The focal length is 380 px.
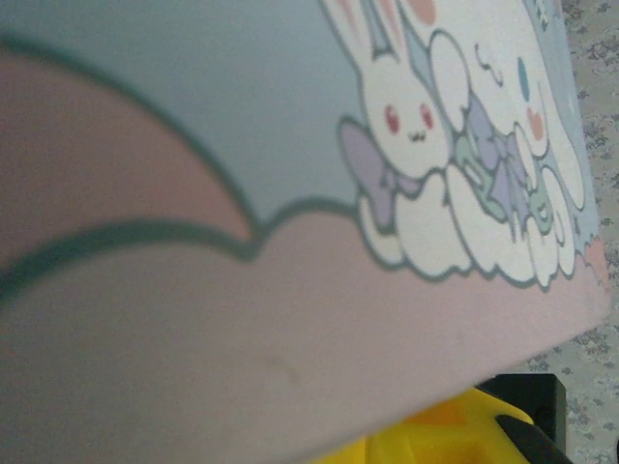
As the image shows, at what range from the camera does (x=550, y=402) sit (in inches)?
5.42

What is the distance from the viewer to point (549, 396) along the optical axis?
139 mm

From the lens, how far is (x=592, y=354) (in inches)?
21.61

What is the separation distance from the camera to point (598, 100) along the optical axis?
529 millimetres

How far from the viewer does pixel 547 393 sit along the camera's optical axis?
0.140 meters

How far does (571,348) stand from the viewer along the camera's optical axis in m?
0.564

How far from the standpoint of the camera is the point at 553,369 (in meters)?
0.579

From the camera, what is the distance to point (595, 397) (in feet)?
1.807

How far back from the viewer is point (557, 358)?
1.885ft

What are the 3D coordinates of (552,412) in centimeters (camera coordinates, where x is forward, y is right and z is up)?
(13.5, 8.6, -6.5)
